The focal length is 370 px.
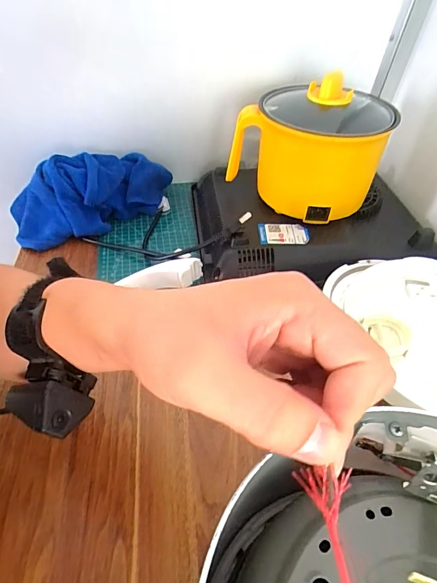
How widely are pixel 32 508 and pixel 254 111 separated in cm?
48.4

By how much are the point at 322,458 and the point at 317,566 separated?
0.074 meters

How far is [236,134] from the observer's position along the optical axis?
482 millimetres

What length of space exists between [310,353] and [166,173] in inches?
21.35

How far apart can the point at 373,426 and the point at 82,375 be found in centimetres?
19.4

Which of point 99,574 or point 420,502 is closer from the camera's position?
point 420,502

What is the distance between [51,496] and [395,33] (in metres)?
0.723

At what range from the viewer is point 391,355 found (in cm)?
36.4

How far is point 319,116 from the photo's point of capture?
499mm

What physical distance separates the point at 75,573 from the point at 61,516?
0.046 m

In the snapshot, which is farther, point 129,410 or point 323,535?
point 129,410

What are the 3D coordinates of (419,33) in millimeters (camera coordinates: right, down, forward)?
(295, -378, 554)

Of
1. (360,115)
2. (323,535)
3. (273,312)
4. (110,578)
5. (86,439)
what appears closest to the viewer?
(273,312)

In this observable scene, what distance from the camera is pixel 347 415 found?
137mm

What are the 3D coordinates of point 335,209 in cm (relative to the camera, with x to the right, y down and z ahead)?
(15.5, -10.8, 49.3)

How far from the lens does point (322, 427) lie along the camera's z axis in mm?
131

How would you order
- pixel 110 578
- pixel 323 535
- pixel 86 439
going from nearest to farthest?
pixel 323 535, pixel 110 578, pixel 86 439

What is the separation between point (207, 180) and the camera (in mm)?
615

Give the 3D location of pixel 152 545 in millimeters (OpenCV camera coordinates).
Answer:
(-52, 200, 282)

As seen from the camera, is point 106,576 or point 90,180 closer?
point 106,576

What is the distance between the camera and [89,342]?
0.207 m

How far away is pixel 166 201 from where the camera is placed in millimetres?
616

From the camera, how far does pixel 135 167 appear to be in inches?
23.18
